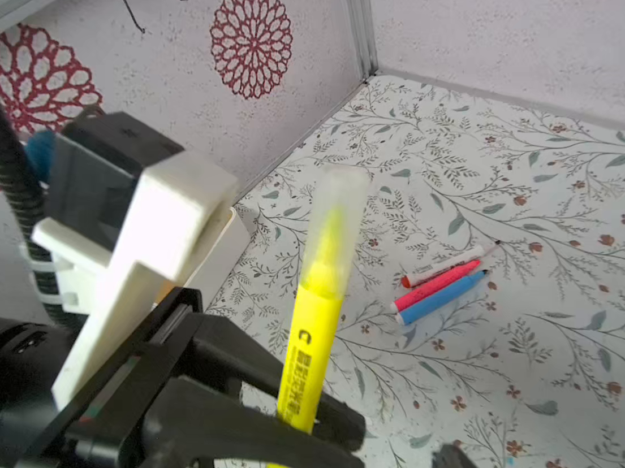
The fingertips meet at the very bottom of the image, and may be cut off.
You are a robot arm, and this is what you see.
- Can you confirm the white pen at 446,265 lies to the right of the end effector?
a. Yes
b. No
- a. Yes
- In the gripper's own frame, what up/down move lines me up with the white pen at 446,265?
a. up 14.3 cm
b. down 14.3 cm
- b. down 14.3 cm
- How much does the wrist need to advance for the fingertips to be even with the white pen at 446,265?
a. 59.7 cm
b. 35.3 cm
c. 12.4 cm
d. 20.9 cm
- b. 35.3 cm
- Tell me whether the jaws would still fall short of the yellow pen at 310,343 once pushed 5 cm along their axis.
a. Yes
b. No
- b. No
